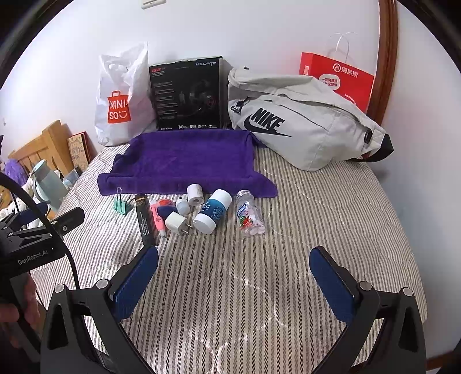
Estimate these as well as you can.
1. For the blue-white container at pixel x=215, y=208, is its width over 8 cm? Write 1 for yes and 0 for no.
0
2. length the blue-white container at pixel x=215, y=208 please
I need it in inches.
3.2 in
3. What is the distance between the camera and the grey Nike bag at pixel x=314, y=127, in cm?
32.2 cm
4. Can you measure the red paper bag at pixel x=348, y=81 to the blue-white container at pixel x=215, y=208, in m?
0.521 m
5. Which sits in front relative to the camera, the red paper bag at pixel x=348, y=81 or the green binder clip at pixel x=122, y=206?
the green binder clip
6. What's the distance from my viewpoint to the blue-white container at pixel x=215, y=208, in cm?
28.3 cm
